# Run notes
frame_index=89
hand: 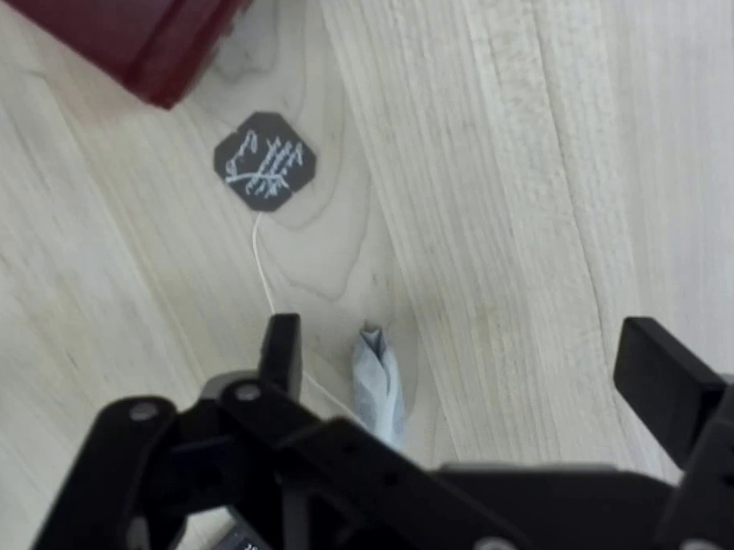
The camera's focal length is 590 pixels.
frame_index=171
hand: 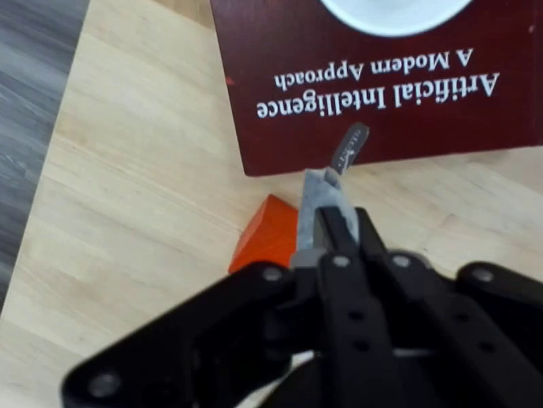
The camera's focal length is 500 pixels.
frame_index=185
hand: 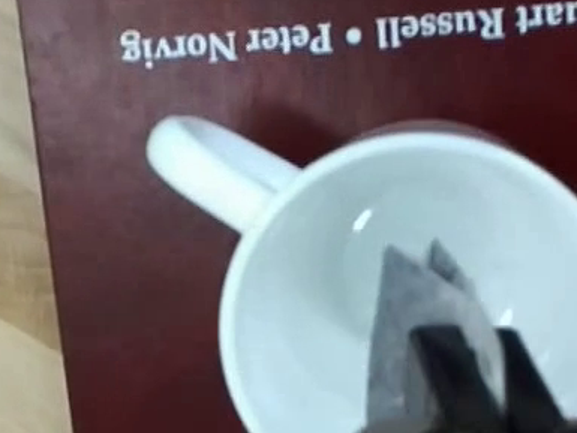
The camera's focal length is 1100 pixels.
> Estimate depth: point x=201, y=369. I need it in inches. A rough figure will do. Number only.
12
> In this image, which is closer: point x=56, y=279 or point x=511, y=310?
point x=511, y=310
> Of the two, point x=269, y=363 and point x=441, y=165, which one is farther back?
point x=269, y=363
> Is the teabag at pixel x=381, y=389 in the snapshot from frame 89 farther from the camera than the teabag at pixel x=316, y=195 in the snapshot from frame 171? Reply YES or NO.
YES
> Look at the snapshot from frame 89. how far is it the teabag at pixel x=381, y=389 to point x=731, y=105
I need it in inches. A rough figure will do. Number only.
6
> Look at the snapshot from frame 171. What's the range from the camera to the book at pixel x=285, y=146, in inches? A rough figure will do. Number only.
13
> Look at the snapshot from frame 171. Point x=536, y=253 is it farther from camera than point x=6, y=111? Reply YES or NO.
NO
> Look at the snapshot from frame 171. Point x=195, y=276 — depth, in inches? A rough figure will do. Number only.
17
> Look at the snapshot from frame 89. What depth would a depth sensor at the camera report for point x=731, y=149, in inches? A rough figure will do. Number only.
8
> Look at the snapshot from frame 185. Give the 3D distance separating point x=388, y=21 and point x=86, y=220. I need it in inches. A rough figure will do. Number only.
4
